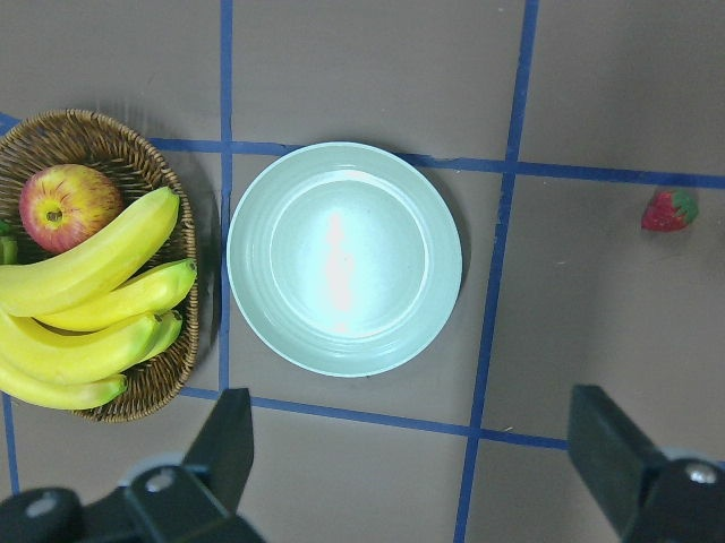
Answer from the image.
### Is the plate at (346, 263) on the gripper's right or left side?
left

### What distance is the strawberry at (671, 209) from the camera at in cm? Digits only.
38.4

### The gripper needs to line up with the strawberry at (671, 209); what side-to-side move does that take in cm? Digits only. Count right as positive.
20.1

